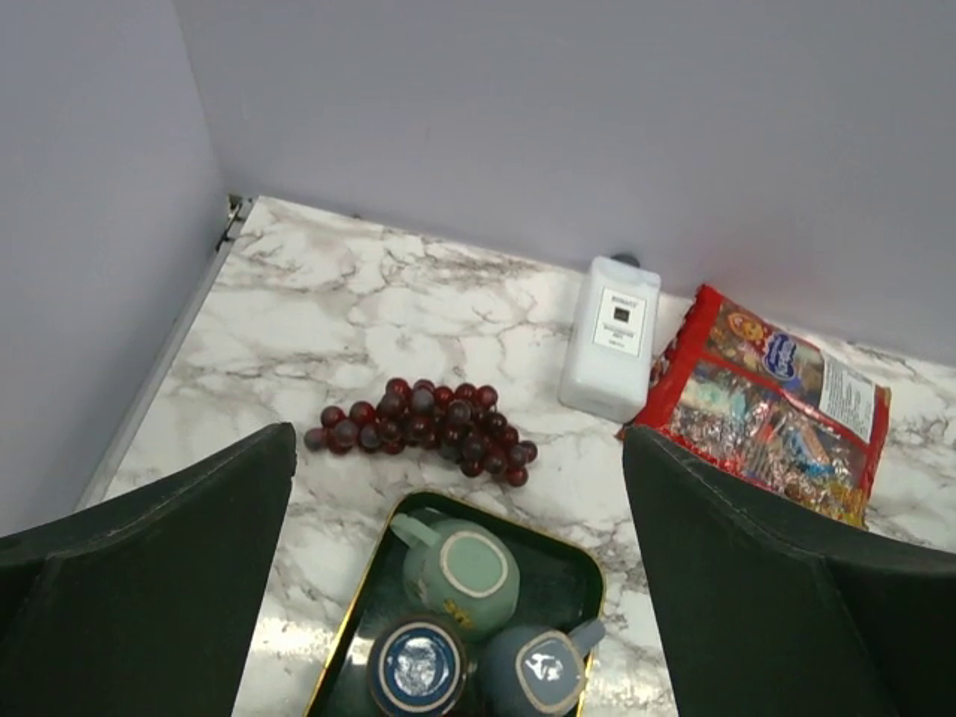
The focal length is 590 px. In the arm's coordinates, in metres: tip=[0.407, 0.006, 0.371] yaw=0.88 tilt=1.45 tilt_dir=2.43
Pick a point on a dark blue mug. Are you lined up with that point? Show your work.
Dark blue mug: at (418, 668)
Going straight down, the gripper lands at: (392, 618)
Error right in the image ≈ 0.018 m
Error up in the image ≈ -0.028 m
Image right, in the arm's axes = (cos(yaw), sin(yaw)) = (cos(0.88), sin(0.88)) = (0.637, 0.771)
Image up, in the arm's axes = (-sin(yaw), cos(yaw)) = (-0.771, 0.637)
Move = error right × image right + error up × image up = 0.018 × (0.637, 0.771) + (-0.028) × (-0.771, 0.637) = (0.033, -0.004) m
Goal = tip + move = (0.407, 0.006) + (0.033, -0.004) = (0.440, 0.002) m
Distance to move = √(0.033² + (-0.004)²) = 0.033 m
Lined up (within 0.02 m)? 0.033 ≥ 0.02, so no
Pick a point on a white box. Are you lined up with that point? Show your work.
White box: at (610, 336)
Going straight down, the gripper lands at: (392, 618)
Error right in the image ≈ 0.185 m
Error up in the image ≈ 0.259 m
Image right, in the arm's axes = (cos(yaw), sin(yaw)) = (cos(0.88), sin(0.88)) = (0.637, 0.771)
Image up, in the arm's axes = (-sin(yaw), cos(yaw)) = (-0.771, 0.637)
Move = error right × image right + error up × image up = 0.185 × (0.637, 0.771) + 0.259 × (-0.771, 0.637) = (-0.082, 0.308) m
Goal = tip + move = (0.407, 0.006) + (-0.082, 0.308) = (0.325, 0.314) m
Distance to move = √((-0.082)² + 0.308²) = 0.319 m
Lined up (within 0.02 m)? 0.319 ≥ 0.02, so no
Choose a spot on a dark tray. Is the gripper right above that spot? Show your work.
Dark tray: at (565, 575)
Going straight down, the gripper lands at: (392, 618)
Error right in the image ≈ 0.142 m
Error up in the image ≈ 0.050 m
Image right, in the arm's axes = (cos(yaw), sin(yaw)) = (cos(0.88), sin(0.88)) = (0.637, 0.771)
Image up, in the arm's axes = (-sin(yaw), cos(yaw)) = (-0.771, 0.637)
Move = error right × image right + error up × image up = 0.142 × (0.637, 0.771) + 0.050 × (-0.771, 0.637) = (0.052, 0.141) m
Goal = tip + move = (0.407, 0.006) + (0.052, 0.141) = (0.459, 0.147) m
Distance to move = √(0.052² + 0.141²) = 0.150 m
Lined up (within 0.02 m)? 0.150 ≥ 0.02, so no
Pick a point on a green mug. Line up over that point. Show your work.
Green mug: at (456, 568)
Going straight down, the gripper lands at: (392, 618)
Error right in the image ≈ 0.042 m
Error up in the image ≈ 0.037 m
Image right, in the arm's axes = (cos(yaw), sin(yaw)) = (cos(0.88), sin(0.88)) = (0.637, 0.771)
Image up, in the arm's axes = (-sin(yaw), cos(yaw)) = (-0.771, 0.637)
Move = error right × image right + error up × image up = 0.042 × (0.637, 0.771) + 0.037 × (-0.771, 0.637) = (-0.002, 0.056) m
Goal = tip + move = (0.407, 0.006) + (-0.002, 0.056) = (0.405, 0.062) m
Distance to move = √((-0.002)² + 0.056²) = 0.056 m
Already lined up (within 0.02 m)? 0.056 ≥ 0.02, so no
